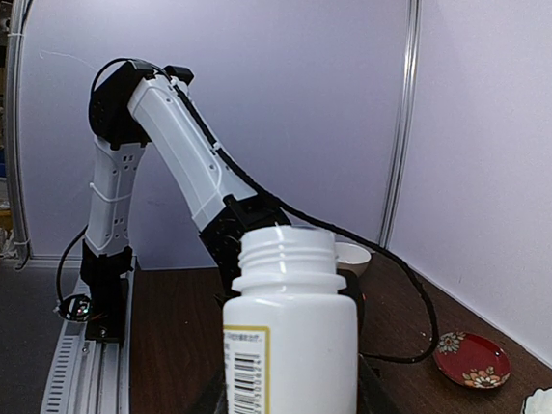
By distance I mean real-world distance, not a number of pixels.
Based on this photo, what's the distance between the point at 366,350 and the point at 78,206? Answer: 0.69 meters.
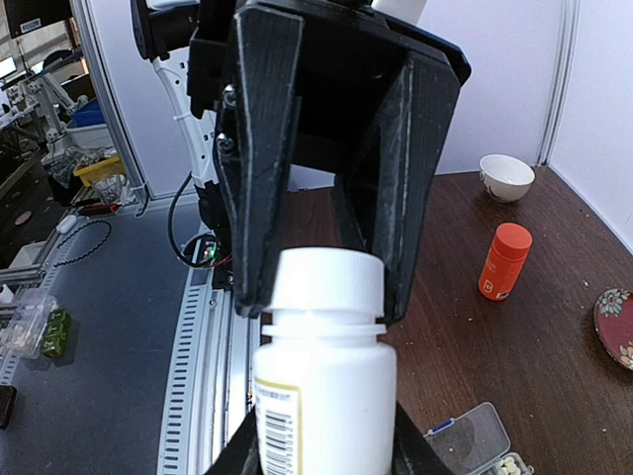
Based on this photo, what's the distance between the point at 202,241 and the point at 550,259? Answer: 0.63 meters.
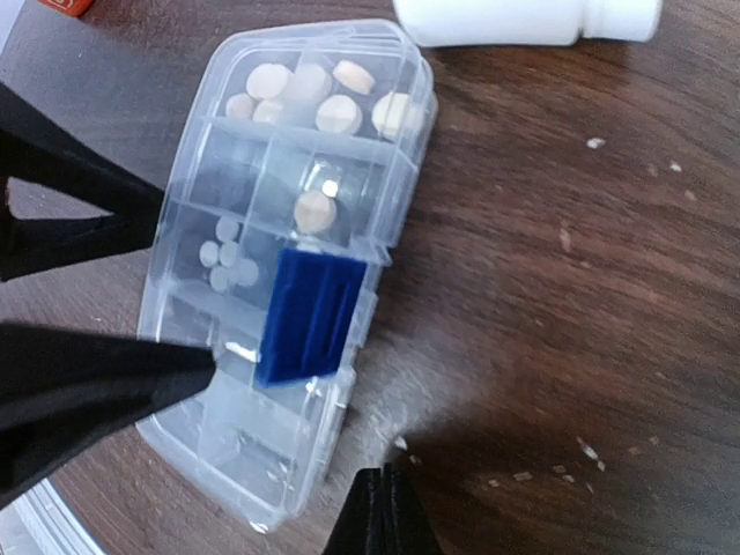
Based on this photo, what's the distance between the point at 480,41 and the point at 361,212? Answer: 0.05 meters.
